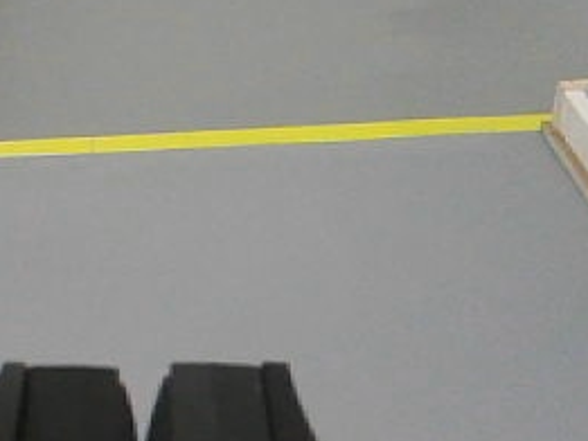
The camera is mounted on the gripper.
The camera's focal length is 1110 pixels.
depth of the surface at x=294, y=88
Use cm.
204.5 cm
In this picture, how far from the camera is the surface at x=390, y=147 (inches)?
73.5 in
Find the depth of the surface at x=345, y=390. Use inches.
55.1 in
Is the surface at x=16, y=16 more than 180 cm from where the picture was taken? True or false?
true
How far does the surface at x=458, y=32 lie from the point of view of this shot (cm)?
224.0 cm
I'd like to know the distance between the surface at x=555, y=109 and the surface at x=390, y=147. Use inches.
10.8 in
